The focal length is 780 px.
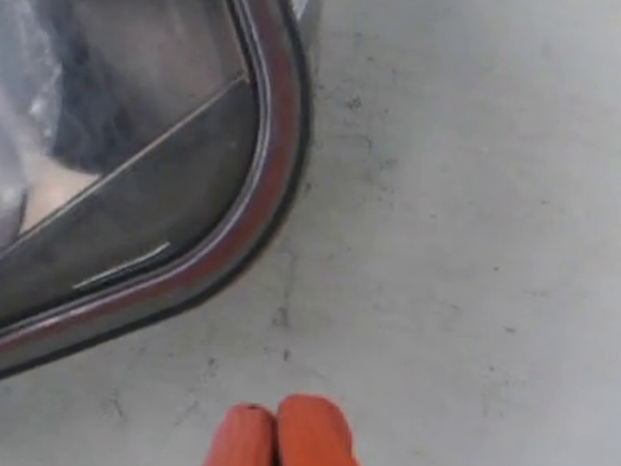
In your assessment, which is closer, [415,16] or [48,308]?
[48,308]

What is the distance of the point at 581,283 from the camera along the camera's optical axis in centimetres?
20.8

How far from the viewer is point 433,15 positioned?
215mm

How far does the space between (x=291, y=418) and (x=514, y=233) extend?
0.397 feet

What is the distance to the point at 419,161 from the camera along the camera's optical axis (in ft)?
0.709

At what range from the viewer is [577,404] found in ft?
0.684

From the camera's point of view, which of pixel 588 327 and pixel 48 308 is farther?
pixel 588 327

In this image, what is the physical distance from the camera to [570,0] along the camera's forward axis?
0.685 ft

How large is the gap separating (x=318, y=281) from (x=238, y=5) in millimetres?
93

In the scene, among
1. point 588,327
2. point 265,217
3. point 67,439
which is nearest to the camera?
point 265,217

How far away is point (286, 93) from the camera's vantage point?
147 mm

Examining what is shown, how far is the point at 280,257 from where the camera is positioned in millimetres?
223

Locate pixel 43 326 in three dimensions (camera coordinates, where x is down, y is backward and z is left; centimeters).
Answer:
(1.9, -16.1, 5.5)

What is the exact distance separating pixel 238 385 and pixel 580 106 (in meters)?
0.119

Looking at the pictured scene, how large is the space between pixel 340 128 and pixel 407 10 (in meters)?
0.036

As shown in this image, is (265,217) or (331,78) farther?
(331,78)

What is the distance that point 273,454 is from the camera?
0.320 ft

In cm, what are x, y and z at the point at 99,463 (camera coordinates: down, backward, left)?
(6.9, -23.4, 6.3)

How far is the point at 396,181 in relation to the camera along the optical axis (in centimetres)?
21.7

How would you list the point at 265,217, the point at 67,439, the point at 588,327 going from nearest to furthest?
the point at 265,217, the point at 588,327, the point at 67,439

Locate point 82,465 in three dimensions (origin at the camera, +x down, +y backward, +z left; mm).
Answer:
(70, -235, 69)

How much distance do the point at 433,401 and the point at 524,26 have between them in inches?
4.03

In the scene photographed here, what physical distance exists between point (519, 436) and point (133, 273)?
11.5 centimetres
